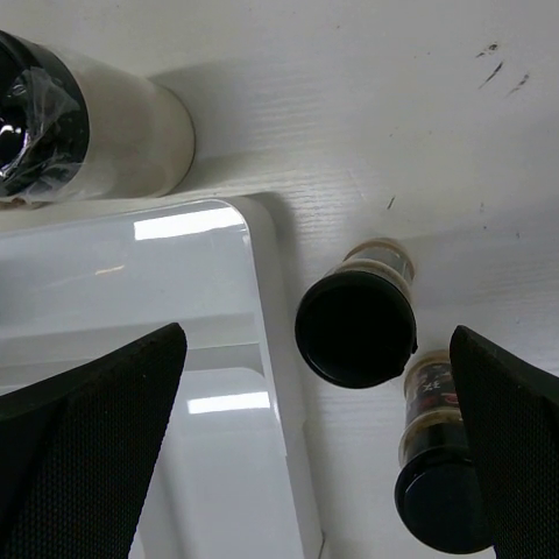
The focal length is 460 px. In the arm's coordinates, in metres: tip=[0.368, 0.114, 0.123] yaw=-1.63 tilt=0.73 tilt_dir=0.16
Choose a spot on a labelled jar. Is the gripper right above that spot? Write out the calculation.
Labelled jar: pixel (355, 326)
Spot straight below the gripper: (319, 330)
Error right in the picture ≈ 0.012 m
Error up in the picture ≈ 0.002 m
Picture right, in the arm's axes = (cos(yaw), sin(yaw)) = (cos(-1.63), sin(-1.63)) = (-0.059, -0.998)
Picture up, in the arm's axes = (-sin(yaw), cos(yaw)) = (0.998, -0.059)
Move = error right × picture right + error up × picture up = 0.012 × (-0.059, -0.998) + 0.002 × (0.998, -0.059) = (0.001, -0.012) m
New position = tip + move = (0.368, 0.114) + (0.001, -0.012) = (0.369, 0.102) m
Length of the move = √(0.001² + (-0.012)²) = 0.012 m
Lined up (within 0.02 m)? 0.012 < 0.02, so yes
